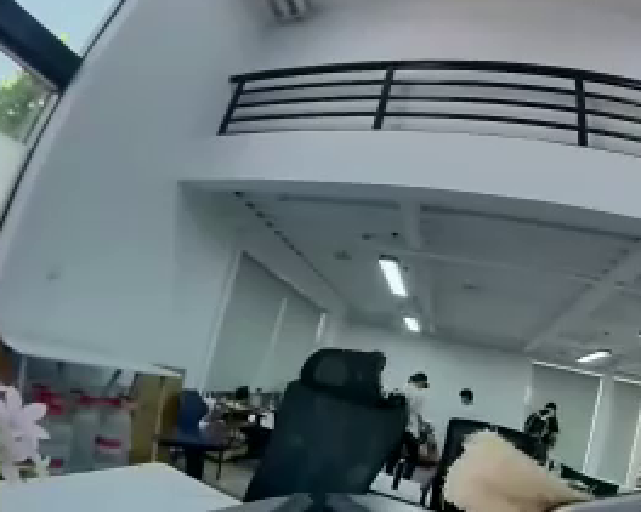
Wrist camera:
the surface at (486, 110) compared to the surface at (78, 413), nearer:
The surface at (78, 413).
the surface at (127, 163) compared to the surface at (268, 100), nearer:
The surface at (127, 163).
the surface at (338, 299) compared to the surface at (76, 256), nearer:
The surface at (76, 256).
